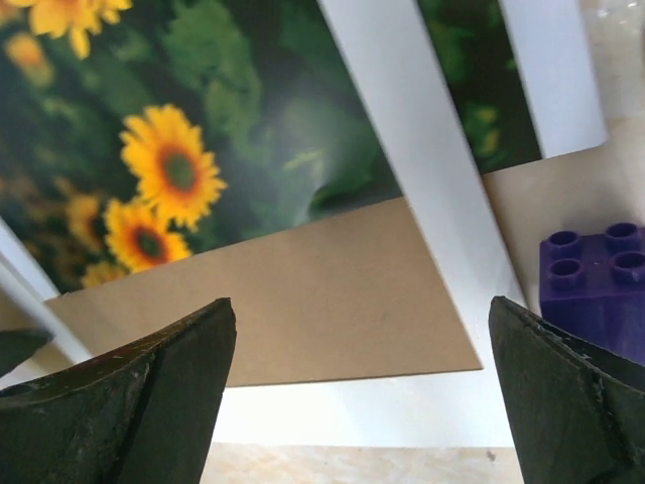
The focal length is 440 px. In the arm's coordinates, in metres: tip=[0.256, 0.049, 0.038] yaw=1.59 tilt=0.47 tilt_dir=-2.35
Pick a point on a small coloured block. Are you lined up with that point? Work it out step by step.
Small coloured block: at (606, 294)
Where the gripper would land: (383, 267)
Error right in the picture ≈ 0.069 m
Error up in the picture ≈ 0.028 m, ignoring height (the point only appears below the landing spot because of the viewpoint)
Picture right, in the arm's axes = (cos(yaw), sin(yaw)) = (cos(1.59), sin(1.59)) = (-0.019, 1.000)
Picture up, in the arm's axes = (-sin(yaw), cos(yaw)) = (-1.000, -0.019)
Move = error right × picture right + error up × picture up = 0.069 × (-0.019, 1.000) + 0.028 × (-1.000, -0.019) = (-0.029, 0.068) m
New position = tip + move = (0.256, 0.049) + (-0.029, 0.068) = (0.227, 0.117) m
Distance to move = √((-0.029)² + 0.068²) = 0.074 m
Lined up (within 0.02 m)? 0.074 ≥ 0.02, so no
